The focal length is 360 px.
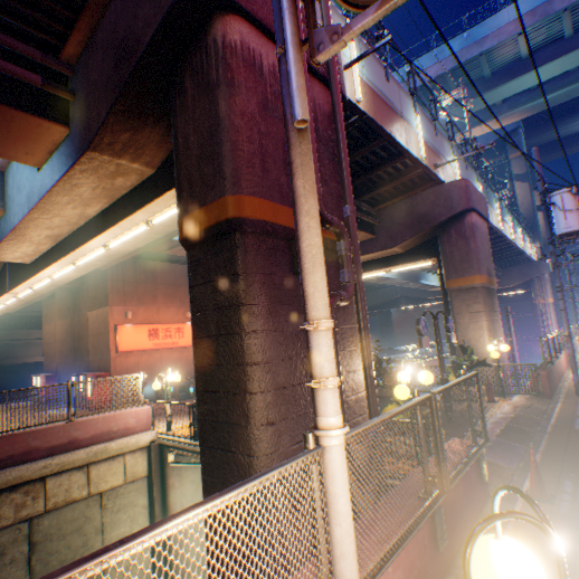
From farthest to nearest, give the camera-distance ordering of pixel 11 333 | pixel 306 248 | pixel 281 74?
1. pixel 11 333
2. pixel 281 74
3. pixel 306 248

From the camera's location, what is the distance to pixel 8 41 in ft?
20.8

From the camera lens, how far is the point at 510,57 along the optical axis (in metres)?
31.8

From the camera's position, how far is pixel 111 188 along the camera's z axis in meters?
8.26

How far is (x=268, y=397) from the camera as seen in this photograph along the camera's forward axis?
4.71 meters

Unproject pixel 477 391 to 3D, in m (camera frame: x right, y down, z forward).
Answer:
(3.15, 1.74, 6.20)

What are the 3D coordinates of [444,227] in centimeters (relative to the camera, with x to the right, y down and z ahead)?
(689, -274, 1674)

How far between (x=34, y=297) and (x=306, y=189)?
19.5m

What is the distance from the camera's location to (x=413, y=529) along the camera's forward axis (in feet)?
11.5

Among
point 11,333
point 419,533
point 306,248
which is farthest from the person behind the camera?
point 11,333

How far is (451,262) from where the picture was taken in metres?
16.5

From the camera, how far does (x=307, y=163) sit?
115 inches

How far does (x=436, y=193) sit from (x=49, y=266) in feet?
52.2

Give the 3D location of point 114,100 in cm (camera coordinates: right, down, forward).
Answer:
(-298, -321, 601)

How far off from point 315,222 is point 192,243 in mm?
3119

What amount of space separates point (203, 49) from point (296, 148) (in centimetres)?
370

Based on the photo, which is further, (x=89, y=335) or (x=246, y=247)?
(x=89, y=335)

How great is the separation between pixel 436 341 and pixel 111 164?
10103 mm

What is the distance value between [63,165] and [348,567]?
863 cm

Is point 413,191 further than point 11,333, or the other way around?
point 11,333

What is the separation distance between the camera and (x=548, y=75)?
32.2 metres

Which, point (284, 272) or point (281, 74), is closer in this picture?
point (281, 74)

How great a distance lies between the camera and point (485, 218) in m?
18.0
